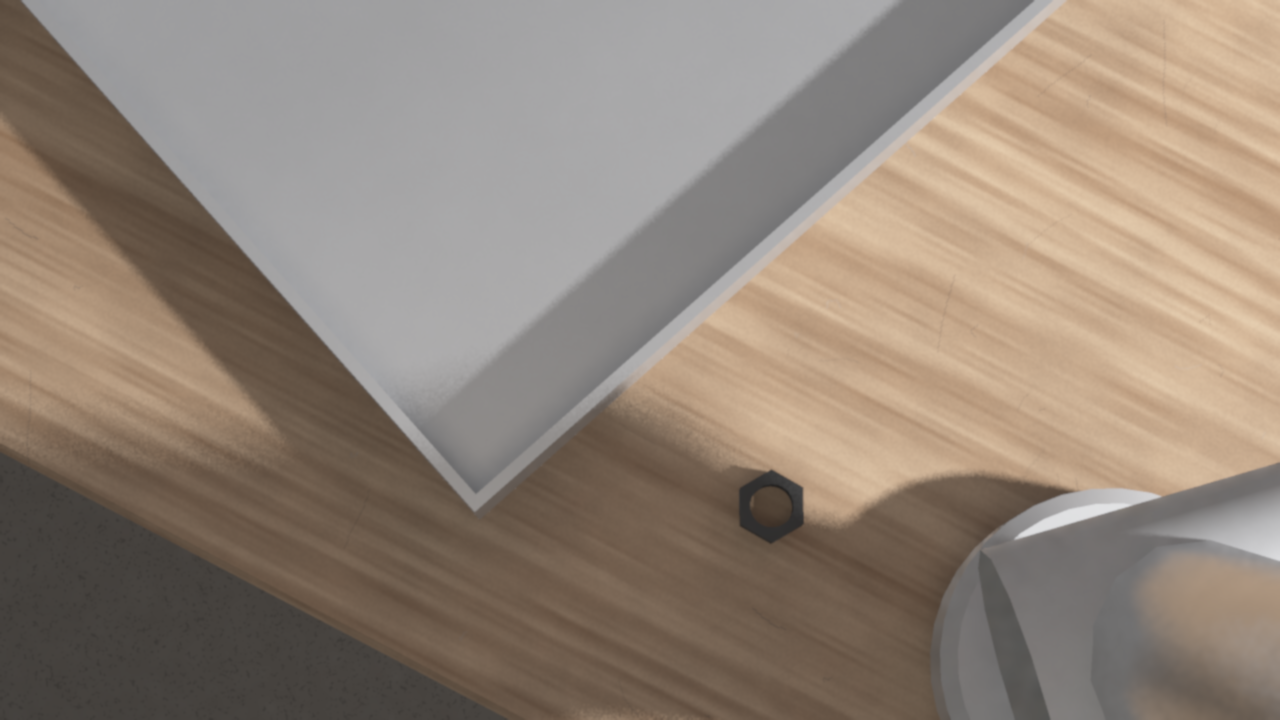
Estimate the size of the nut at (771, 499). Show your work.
True size ≈ 1.9 cm
Edges: (771, 469), (771, 543)
Size in pixels = 543 - 469 = 74 px
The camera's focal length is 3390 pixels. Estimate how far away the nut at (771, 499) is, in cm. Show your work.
Depth = focal length × true size / size in pixels = 3390 × 1.9 / 74 = 87.0 cm
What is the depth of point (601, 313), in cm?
86.7
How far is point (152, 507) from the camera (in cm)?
86.4
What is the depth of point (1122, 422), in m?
0.867
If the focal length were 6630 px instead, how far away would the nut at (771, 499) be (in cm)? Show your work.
Depth = focal length × true size / size in pixels = 6630 × 1.9 / 74 = 170.2 cm
